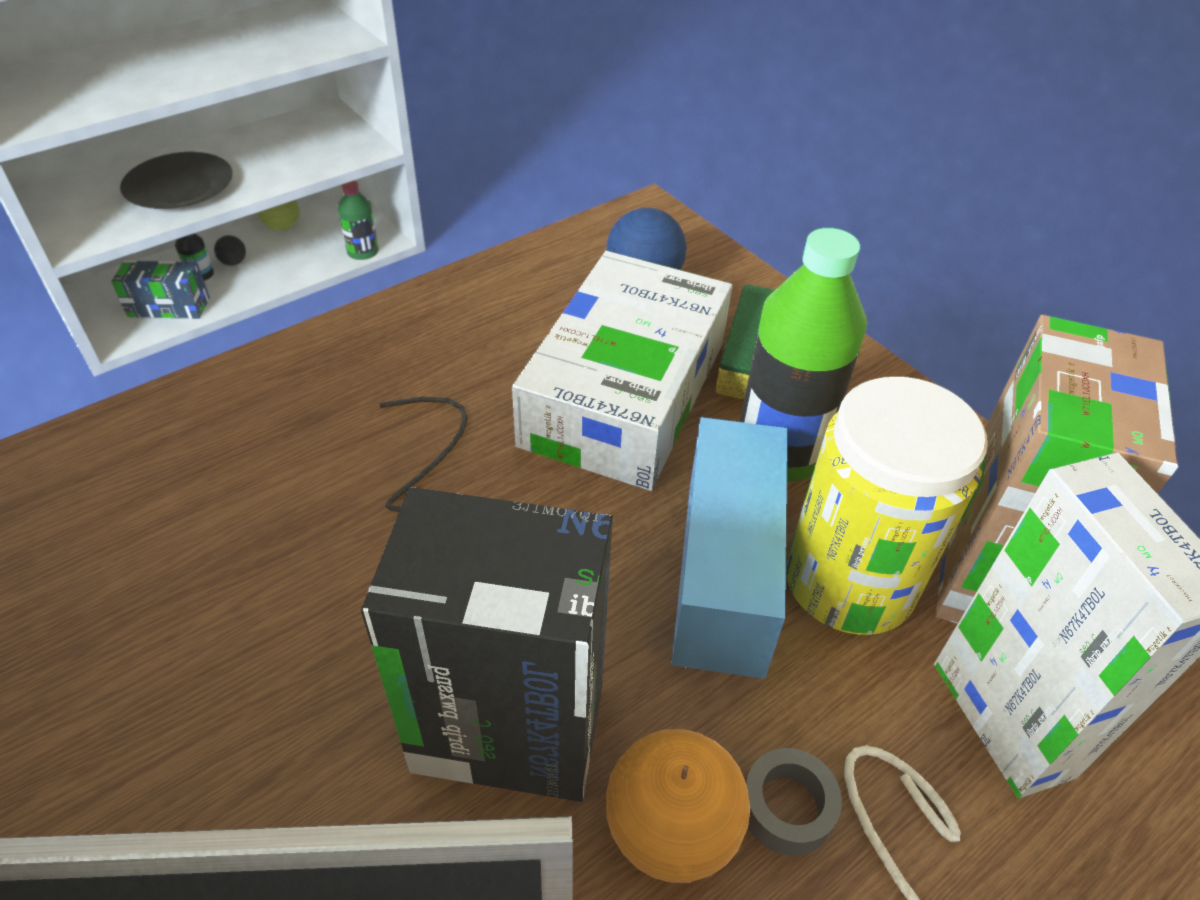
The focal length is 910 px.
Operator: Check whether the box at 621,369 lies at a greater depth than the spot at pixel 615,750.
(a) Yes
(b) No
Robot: (a)
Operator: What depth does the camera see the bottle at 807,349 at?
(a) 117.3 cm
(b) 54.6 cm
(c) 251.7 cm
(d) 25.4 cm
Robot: (b)
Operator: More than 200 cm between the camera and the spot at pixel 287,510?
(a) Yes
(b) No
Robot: (b)
